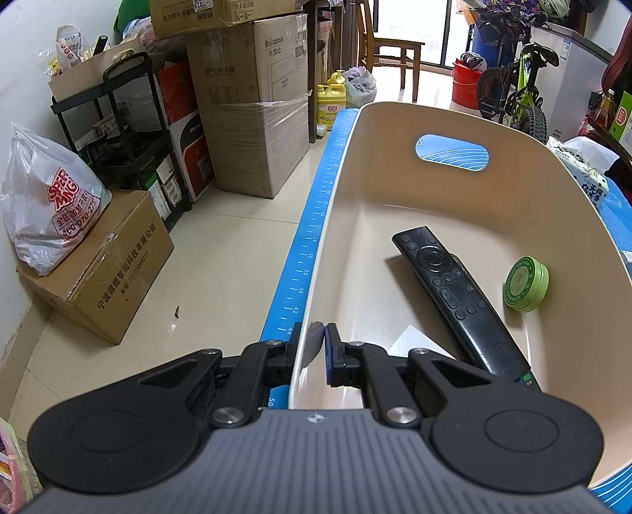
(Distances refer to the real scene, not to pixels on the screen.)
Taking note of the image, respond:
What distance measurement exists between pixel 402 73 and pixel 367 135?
6.819 feet

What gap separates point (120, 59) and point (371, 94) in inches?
53.58

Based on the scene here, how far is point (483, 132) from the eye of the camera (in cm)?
23.8

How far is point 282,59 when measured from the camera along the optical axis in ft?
2.469

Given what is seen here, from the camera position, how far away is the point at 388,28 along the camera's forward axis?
213.8 centimetres

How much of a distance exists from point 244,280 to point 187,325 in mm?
209

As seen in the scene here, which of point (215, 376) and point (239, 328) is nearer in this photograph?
point (215, 376)

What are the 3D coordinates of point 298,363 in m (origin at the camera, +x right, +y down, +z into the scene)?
(-0.006, 0.033, 0.091)

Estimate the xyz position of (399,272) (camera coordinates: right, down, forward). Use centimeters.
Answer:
(7.4, 1.1, 25.5)

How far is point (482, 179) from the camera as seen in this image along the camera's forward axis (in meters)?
0.271

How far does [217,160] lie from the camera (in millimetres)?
976

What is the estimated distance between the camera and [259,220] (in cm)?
98.4

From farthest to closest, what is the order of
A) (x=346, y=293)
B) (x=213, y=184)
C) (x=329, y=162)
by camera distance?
(x=213, y=184), (x=329, y=162), (x=346, y=293)

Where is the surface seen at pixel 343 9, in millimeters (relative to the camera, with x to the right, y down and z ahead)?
(165, -1479, 1272)

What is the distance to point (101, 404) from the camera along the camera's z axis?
52 millimetres

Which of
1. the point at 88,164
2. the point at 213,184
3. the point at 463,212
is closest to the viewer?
the point at 463,212

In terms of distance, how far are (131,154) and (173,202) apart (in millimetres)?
273

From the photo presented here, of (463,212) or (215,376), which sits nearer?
(215,376)

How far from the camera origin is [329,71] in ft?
4.640

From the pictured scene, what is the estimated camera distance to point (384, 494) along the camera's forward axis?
0.123ft

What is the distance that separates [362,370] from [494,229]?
28.5 cm

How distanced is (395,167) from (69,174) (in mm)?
791

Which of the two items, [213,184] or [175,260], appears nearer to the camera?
[175,260]
